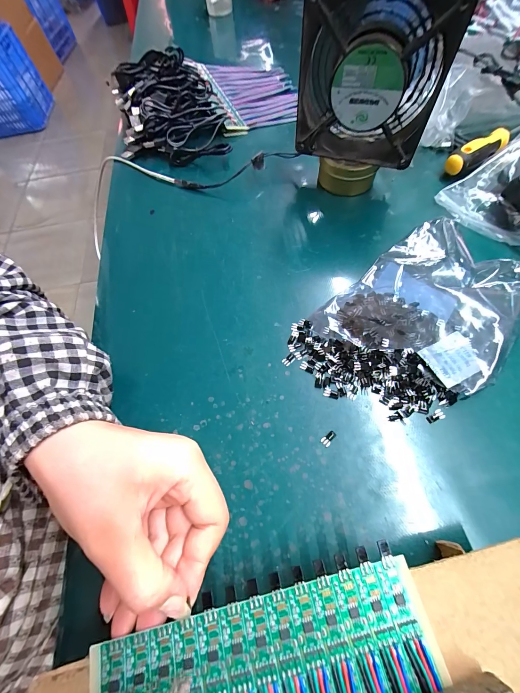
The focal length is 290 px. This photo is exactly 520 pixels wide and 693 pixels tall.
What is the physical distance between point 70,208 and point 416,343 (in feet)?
6.50

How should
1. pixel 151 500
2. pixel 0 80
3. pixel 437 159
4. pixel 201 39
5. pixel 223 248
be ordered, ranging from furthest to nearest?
1. pixel 0 80
2. pixel 201 39
3. pixel 437 159
4. pixel 223 248
5. pixel 151 500

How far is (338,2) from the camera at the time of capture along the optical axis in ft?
0.72

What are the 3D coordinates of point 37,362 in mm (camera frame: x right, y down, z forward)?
(-135, 10, 174)

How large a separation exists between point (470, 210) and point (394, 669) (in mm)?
375

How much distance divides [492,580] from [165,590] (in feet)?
0.54

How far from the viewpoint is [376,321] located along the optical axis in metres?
0.24

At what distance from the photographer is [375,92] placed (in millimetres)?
245

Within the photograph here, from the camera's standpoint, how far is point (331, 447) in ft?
0.69

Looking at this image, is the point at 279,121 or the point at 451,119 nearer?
the point at 451,119

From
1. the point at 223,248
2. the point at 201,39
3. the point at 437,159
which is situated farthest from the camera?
the point at 201,39

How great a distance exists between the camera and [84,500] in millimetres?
137

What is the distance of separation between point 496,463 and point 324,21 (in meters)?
0.36

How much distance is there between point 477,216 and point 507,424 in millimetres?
221

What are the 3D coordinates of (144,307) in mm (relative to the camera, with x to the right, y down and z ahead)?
(-109, -37, 270)

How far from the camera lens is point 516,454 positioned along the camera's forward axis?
201 mm

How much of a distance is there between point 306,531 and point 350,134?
386 millimetres

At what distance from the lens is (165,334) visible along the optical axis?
25.7cm

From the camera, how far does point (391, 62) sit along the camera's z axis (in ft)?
0.75

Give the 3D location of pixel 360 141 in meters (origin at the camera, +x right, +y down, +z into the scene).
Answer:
(0.112, -0.230, 0.322)

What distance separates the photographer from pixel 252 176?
0.34 meters

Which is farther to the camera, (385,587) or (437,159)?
(437,159)

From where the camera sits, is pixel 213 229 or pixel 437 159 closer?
pixel 213 229
